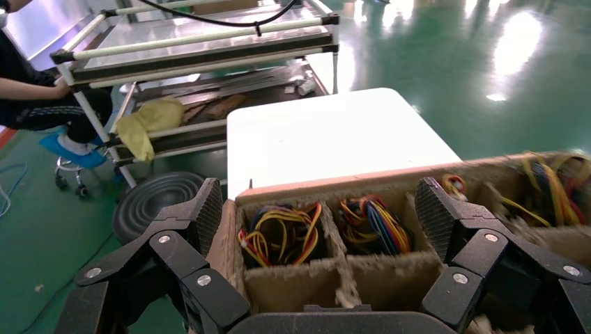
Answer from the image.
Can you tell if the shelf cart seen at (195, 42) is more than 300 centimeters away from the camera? No
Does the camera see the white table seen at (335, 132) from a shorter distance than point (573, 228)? No
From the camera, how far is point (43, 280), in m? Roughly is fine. The depth is 1.53 meters.
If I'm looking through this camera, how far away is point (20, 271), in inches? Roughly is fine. About 62 inches.
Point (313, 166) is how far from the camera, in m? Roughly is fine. Estimated at 0.80 meters.
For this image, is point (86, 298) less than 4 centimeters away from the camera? No
